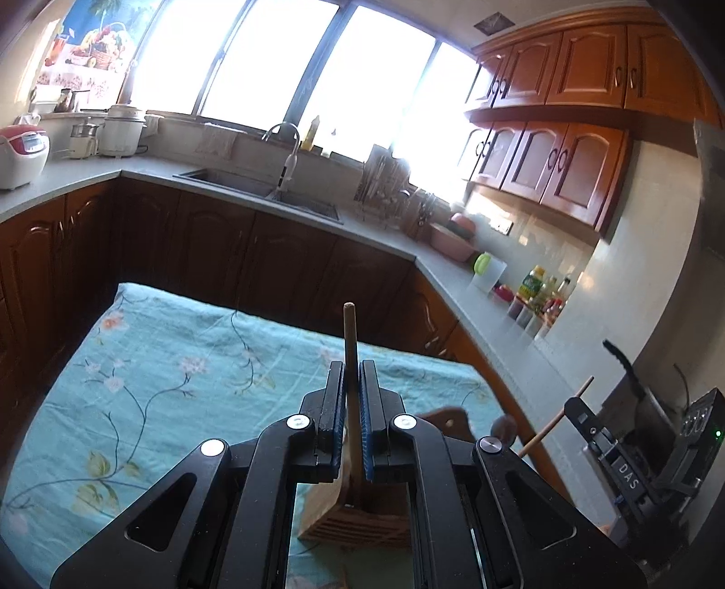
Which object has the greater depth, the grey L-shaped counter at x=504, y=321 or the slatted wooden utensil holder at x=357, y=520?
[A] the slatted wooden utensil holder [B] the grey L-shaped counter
[B]

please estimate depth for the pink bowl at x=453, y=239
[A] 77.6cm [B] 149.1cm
[B]

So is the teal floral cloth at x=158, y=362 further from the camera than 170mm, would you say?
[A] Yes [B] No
[A]

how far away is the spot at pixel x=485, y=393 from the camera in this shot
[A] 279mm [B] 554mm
[B]

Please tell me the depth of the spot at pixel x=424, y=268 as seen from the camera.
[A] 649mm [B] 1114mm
[B]

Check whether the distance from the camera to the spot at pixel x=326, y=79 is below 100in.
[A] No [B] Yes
[B]

